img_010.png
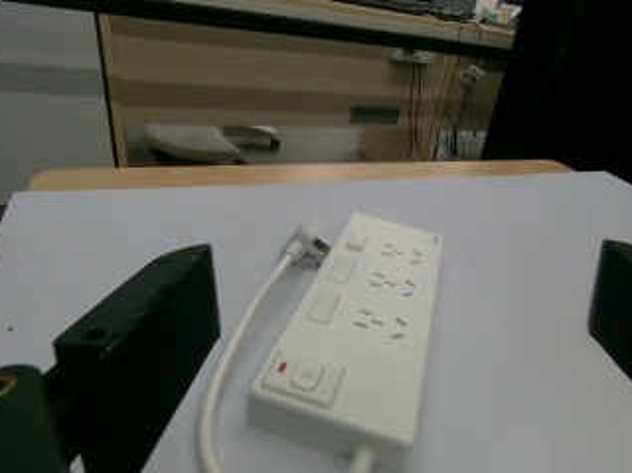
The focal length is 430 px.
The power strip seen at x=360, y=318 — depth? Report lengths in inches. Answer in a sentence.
From the look of it, the power strip seen at x=360, y=318 is 10.7 inches from the camera.
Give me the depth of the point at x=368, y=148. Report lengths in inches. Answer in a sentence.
The camera is separated from the point at x=368, y=148 by 89.5 inches.
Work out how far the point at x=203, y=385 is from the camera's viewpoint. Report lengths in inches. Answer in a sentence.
From the look of it, the point at x=203, y=385 is 9.8 inches from the camera.
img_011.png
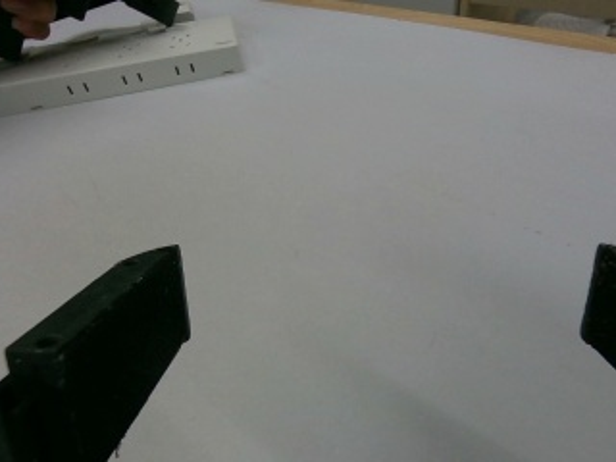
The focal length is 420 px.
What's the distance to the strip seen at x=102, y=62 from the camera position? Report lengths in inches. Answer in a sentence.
Along the camera's viewing axis, the strip seen at x=102, y=62 is 14.3 inches out.
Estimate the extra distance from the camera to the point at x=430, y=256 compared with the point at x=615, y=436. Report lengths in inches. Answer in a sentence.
Measured from the camera, the point at x=430, y=256 sits behind the point at x=615, y=436 by 2.6 inches.
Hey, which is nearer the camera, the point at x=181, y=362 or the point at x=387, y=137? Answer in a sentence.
Between the point at x=181, y=362 and the point at x=387, y=137, the lens is nearest to the point at x=181, y=362.
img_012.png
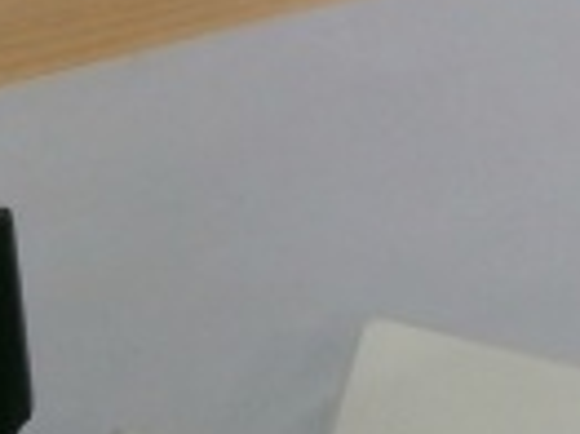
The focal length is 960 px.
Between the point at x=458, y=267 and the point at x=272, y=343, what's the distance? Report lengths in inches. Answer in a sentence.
The point at x=272, y=343 lies at a distance from the point at x=458, y=267 of about 1.8 inches.
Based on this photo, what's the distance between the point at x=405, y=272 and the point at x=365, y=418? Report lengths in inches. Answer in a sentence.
The 3D distance between the point at x=405, y=272 and the point at x=365, y=418 comes to 2.2 inches.
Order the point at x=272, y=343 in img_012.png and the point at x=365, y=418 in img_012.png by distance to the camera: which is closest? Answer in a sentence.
For the point at x=272, y=343 in img_012.png versus the point at x=365, y=418 in img_012.png, closer to the camera is the point at x=365, y=418 in img_012.png.
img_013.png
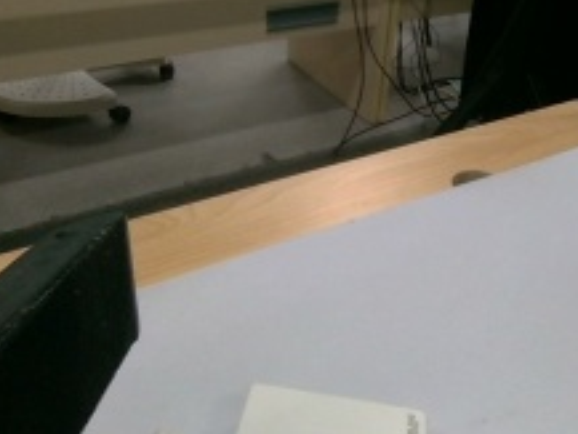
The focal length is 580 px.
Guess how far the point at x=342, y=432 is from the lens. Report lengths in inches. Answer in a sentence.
Along the camera's viewing axis, the point at x=342, y=432 is 10.3 inches out.
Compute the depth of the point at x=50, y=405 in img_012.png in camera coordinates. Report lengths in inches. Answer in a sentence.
The point at x=50, y=405 in img_012.png is at a depth of 7.6 inches.
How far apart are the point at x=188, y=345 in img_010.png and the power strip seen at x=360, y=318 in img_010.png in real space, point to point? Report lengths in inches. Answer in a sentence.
As the crow flies, the point at x=188, y=345 in img_010.png to the power strip seen at x=360, y=318 in img_010.png is 7.6 inches.
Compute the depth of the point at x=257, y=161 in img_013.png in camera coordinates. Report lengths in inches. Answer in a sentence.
The photo places the point at x=257, y=161 in img_013.png at a depth of 65.1 inches.
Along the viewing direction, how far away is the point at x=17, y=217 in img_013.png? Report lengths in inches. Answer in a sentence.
The camera is separated from the point at x=17, y=217 in img_013.png by 56.5 inches.
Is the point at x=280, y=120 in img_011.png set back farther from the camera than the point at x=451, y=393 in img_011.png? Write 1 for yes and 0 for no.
1
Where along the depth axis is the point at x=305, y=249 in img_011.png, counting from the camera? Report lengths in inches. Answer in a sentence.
The photo places the point at x=305, y=249 in img_011.png at a depth of 8.2 inches.
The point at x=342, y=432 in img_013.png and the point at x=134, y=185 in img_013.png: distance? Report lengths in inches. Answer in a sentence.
The segment joining the point at x=342, y=432 in img_013.png and the point at x=134, y=185 in img_013.png has a length of 53.9 inches.
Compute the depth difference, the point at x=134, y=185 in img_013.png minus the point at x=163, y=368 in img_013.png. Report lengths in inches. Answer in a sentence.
Subtracting the depth of the point at x=163, y=368 in img_013.png from that of the point at x=134, y=185 in img_013.png gives 48.4 inches.
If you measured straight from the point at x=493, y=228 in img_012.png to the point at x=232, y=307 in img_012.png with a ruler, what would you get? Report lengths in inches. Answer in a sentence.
The 3D distance between the point at x=493, y=228 in img_012.png and the point at x=232, y=307 in img_012.png comes to 2.5 inches.
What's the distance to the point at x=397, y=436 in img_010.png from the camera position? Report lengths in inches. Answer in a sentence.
In camera coordinates, the point at x=397, y=436 in img_010.png has a depth of 8.1 inches.
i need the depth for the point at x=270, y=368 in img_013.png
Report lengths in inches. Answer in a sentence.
From the look of it, the point at x=270, y=368 in img_013.png is 12.6 inches from the camera.
